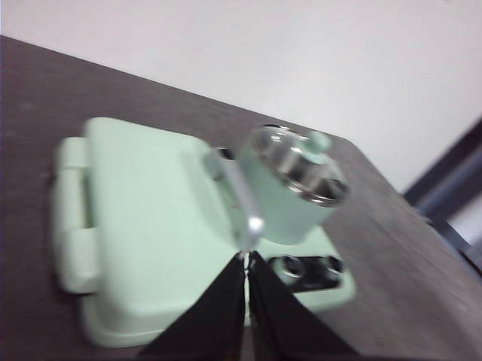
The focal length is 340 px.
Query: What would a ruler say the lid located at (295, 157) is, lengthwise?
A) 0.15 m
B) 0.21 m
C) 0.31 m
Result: A
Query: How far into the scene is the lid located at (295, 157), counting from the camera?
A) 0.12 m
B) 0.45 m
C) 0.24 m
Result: B
